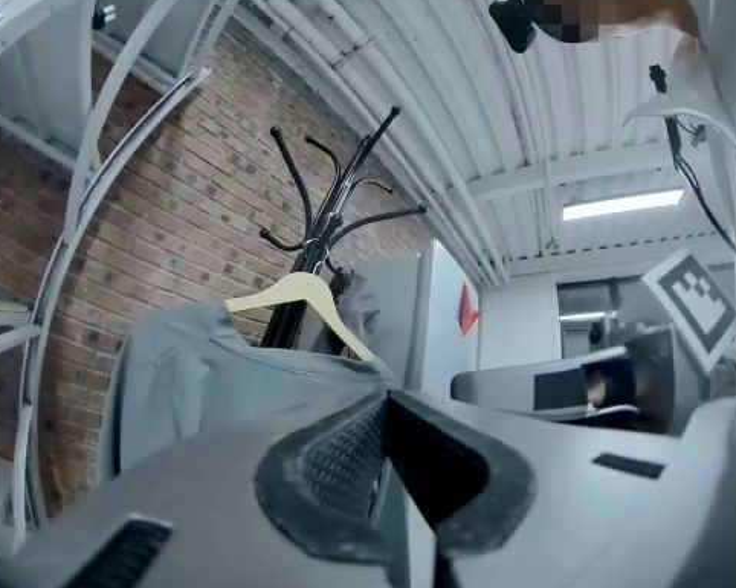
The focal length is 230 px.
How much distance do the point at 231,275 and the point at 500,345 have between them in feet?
10.624

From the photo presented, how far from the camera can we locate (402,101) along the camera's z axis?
1027 mm

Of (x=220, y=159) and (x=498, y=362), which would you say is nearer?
(x=220, y=159)

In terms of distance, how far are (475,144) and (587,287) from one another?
2.749 meters

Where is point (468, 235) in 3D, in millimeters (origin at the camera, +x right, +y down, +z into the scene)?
(971, -559, 2074)

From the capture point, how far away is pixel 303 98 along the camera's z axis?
99.9cm

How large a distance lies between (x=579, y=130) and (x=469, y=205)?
3.556 feet

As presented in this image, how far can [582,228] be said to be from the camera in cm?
205.8

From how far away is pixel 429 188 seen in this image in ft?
5.517

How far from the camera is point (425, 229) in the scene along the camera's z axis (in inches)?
77.46

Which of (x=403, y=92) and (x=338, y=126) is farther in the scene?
(x=338, y=126)

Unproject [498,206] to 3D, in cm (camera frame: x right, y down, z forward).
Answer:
(137.1, -90.7, 211.0)

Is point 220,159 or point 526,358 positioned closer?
point 220,159

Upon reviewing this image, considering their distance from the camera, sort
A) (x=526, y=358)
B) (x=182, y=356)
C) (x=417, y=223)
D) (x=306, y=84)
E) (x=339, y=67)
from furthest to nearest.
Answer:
1. (x=526, y=358)
2. (x=417, y=223)
3. (x=306, y=84)
4. (x=339, y=67)
5. (x=182, y=356)

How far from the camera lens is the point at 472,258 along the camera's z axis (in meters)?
2.514

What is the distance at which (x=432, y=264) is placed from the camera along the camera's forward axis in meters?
0.615

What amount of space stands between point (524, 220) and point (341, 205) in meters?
2.582

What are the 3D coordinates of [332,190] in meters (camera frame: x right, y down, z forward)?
(-0.088, -0.248, 0.518)

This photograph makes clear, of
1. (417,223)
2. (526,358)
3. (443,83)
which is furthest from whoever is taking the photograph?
(526,358)

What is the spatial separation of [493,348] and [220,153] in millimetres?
3463

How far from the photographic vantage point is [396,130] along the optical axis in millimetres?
1203

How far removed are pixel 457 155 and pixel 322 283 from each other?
192.3 centimetres

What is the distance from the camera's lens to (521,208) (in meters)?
2.043
